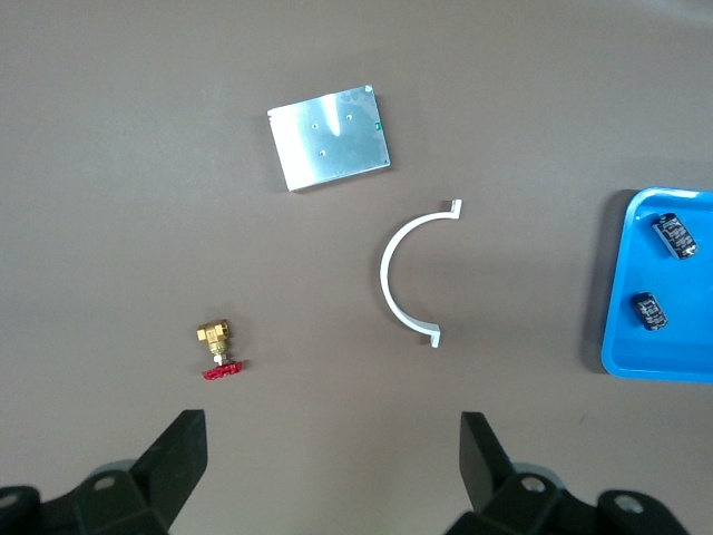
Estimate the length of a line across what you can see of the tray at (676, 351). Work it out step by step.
Actual size ≈ 26.6 cm
Opposite edges: (657, 187), (657, 379)
Apparent size = 379 - 187 = 192 px
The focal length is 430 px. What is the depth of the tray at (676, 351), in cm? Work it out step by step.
Depth = focal length · actual size / apparent size = 430 · 26.6 / 192 = 59.6 cm
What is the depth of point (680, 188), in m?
0.593
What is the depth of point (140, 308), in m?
0.583
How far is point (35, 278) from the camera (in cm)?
56.9
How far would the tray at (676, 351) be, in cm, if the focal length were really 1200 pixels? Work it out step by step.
Depth = focal length · actual size / apparent size = 1200 · 26.6 / 192 = 166.2 cm
